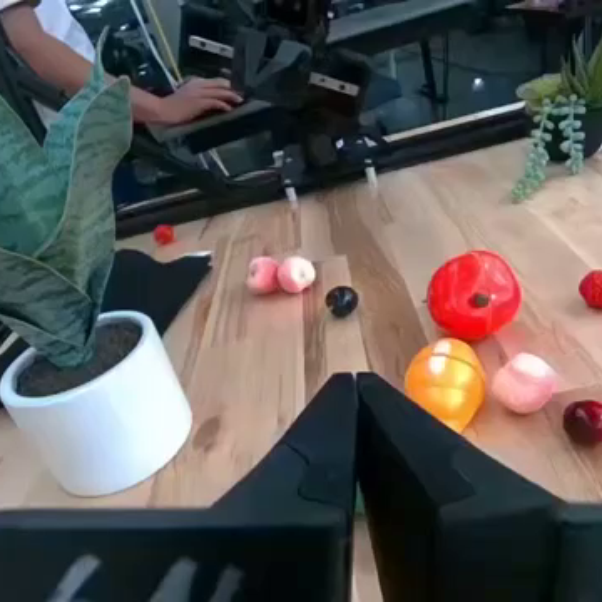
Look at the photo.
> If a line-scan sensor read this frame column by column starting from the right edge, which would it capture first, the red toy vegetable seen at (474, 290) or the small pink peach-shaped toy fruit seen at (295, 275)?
the red toy vegetable
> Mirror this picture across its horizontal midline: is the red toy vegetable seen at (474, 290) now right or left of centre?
right
